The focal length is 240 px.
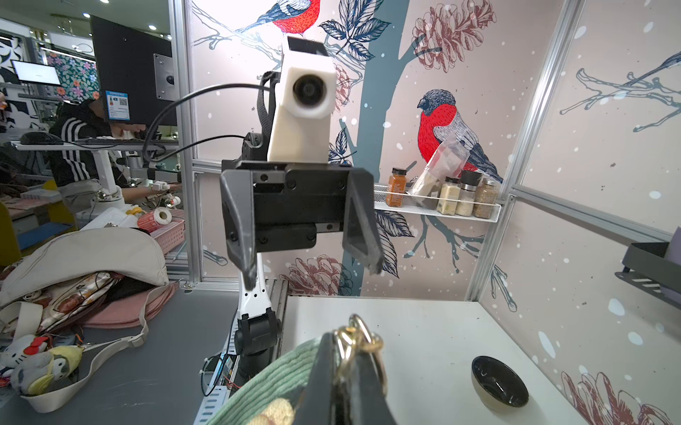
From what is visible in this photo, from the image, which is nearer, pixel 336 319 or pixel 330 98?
pixel 330 98

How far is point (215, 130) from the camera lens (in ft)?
2.195

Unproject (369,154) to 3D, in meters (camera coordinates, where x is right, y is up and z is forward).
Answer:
(0.087, 0.163, 0.747)

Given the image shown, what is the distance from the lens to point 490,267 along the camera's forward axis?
0.903 meters

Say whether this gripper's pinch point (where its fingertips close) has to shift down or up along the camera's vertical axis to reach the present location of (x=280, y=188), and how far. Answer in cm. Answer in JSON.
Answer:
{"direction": "up", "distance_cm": 6.8}

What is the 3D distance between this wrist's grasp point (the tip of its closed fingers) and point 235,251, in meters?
0.114

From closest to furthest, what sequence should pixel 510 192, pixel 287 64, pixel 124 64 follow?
pixel 287 64
pixel 124 64
pixel 510 192

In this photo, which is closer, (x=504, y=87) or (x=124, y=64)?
(x=124, y=64)

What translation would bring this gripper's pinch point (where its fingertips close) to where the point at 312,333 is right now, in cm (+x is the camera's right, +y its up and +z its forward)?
(-8.2, -26.9, 56.7)

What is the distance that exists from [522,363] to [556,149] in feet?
1.910

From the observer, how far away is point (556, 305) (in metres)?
0.677

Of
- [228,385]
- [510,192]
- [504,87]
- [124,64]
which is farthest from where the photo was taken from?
[510,192]

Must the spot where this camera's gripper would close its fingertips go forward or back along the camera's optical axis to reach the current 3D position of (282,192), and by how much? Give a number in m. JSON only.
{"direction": "forward", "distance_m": 0.104}

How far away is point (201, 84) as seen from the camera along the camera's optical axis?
63.0cm

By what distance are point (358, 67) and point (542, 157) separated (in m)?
0.616

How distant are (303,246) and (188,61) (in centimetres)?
64.8

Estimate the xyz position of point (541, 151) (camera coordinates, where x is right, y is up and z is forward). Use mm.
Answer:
(619, 170, 740)

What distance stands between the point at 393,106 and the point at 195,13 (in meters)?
0.551

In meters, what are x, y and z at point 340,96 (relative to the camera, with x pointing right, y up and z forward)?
(-0.004, 0.306, 0.689)

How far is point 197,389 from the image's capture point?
49.6 cm

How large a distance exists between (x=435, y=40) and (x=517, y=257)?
0.689 metres

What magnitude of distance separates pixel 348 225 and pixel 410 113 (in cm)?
62.3

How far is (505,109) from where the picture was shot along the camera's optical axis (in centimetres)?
74.7

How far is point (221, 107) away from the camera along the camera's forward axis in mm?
652

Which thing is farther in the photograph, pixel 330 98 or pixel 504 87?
pixel 504 87

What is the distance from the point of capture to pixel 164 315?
64.7cm

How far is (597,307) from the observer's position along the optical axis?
59.0 cm
